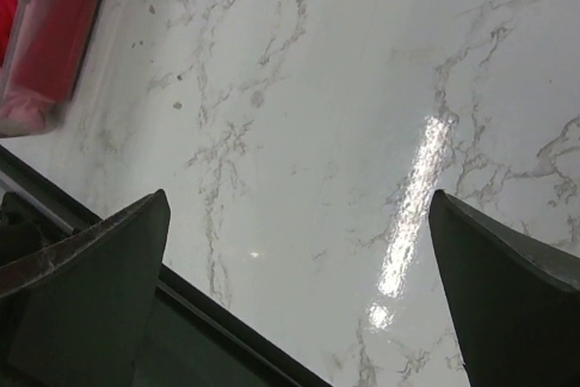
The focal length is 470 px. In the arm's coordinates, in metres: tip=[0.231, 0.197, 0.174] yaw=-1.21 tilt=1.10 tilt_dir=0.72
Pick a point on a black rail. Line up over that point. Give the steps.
Black rail: pixel (222, 330)
Where the gripper would land: (451, 200)
Offset right in the picture ≈ -0.191 m
Offset up in the picture ≈ -0.103 m
Picture right, in the arm's axes = (cos(yaw), sin(yaw)) = (cos(-1.21), sin(-1.21)) = (0.353, -0.936)
Picture up, in the arm's axes = (-sin(yaw), cos(yaw)) = (0.936, 0.353)
Move = offset right · picture right + offset up · picture up = -0.191 · (0.353, -0.936) + (-0.103) · (0.936, 0.353) = (-0.164, 0.142) m
Target = tip + move = (0.231, 0.197) + (-0.164, 0.142) = (0.067, 0.339) m
Length of the move = √((-0.164)² + 0.142²) = 0.217 m
Lined up already (within 0.02 m)? 0.217 ≥ 0.02, so no
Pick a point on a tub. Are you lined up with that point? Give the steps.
Tub: pixel (67, 7)
Where the gripper would land: (451, 200)
Offset right in the picture ≈ -0.358 m
Offset up in the picture ≈ 0.192 m
Picture right, in the arm's axes = (cos(yaw), sin(yaw)) = (cos(-1.21), sin(-1.21)) = (0.353, -0.936)
Picture up, in the arm's axes = (-sin(yaw), cos(yaw)) = (0.936, 0.353)
Move = offset right · picture right + offset up · picture up = -0.358 · (0.353, -0.936) + 0.192 · (0.936, 0.353) = (0.053, 0.403) m
Target = tip + move = (0.231, 0.197) + (0.053, 0.403) = (0.284, 0.600) m
Length of the move = √(0.053² + 0.403²) = 0.406 m
Lined up (within 0.02 m)? 0.406 ≥ 0.02, so no
